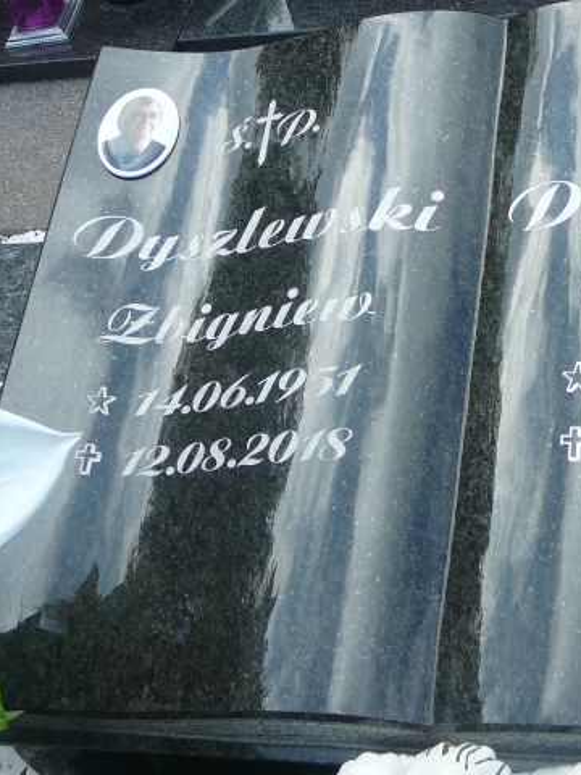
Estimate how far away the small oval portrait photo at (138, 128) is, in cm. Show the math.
Opposite edges: (138, 88), (138, 178)
Real span ≈ 7.1 cm
Apparent span = 178 - 88 = 90 px
Focal length ≈ 1340 px
Depth = focal length × real span / apparent span = 1340 × 7.1 / 90 = 105.7 cm
